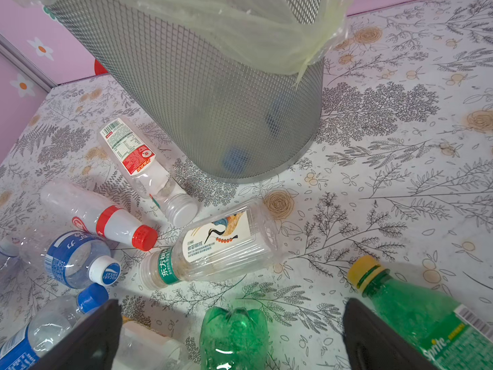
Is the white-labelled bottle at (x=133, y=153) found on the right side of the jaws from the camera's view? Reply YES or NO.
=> NO
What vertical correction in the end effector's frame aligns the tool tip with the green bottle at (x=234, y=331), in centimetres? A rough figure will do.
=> It's 10 cm down.
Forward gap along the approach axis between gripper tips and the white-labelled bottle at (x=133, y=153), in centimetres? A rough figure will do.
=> 25 cm from the fingertips.
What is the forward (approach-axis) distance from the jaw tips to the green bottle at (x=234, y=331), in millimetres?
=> About 58 mm.
